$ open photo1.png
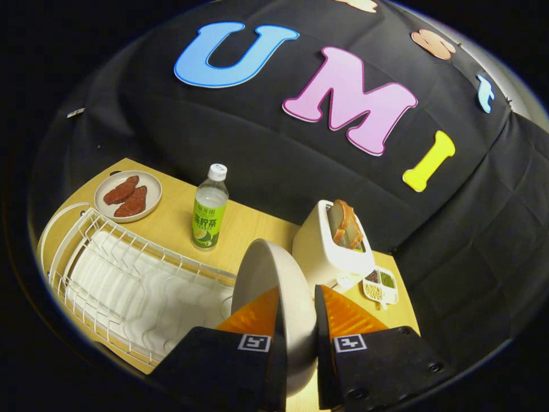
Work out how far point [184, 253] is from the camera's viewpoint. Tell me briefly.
The depth of point [184, 253] is 34.7 centimeters.
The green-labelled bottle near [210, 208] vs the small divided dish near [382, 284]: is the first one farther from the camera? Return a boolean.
false
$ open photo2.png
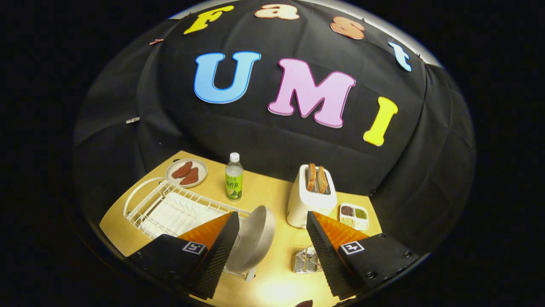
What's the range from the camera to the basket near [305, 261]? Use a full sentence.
By my estimate, the basket near [305, 261] is 26.5 centimeters from the camera.
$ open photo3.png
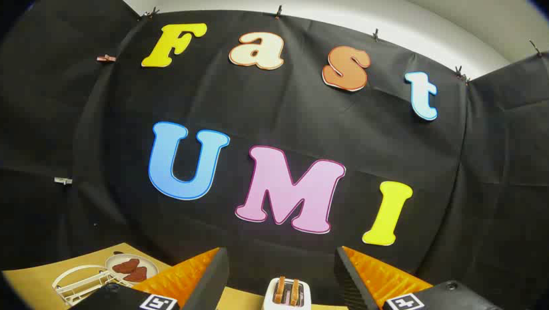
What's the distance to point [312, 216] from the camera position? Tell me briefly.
Along the camera's viewing axis, point [312, 216] is 73.3 centimeters out.
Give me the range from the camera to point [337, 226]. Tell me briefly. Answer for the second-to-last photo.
Point [337, 226] lies at roughly 10.2 centimeters from the camera.
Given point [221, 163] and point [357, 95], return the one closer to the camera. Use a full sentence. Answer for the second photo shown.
From the camera's viewpoint, the closer of point [221, 163] and point [357, 95] is point [357, 95].
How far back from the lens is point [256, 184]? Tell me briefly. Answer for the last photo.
The camera is separated from point [256, 184] by 74.8 centimeters.
